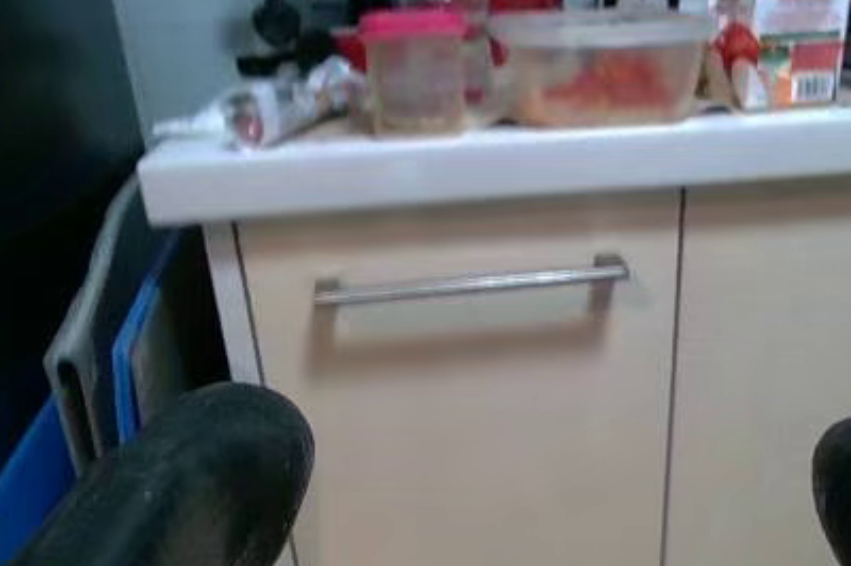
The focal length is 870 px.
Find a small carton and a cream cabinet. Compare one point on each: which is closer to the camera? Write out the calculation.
Small carton: pixel (792, 30), depth ≈ 54.2 cm
Cream cabinet: pixel (507, 547), depth ≈ 66.4 cm
Comparison: 54.2 < 66.4
Closer to the camera: small carton
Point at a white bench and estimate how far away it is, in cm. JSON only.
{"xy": [656, 150], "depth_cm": 53.0}
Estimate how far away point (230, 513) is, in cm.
8.3
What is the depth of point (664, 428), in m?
0.634
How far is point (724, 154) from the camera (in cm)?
53.5
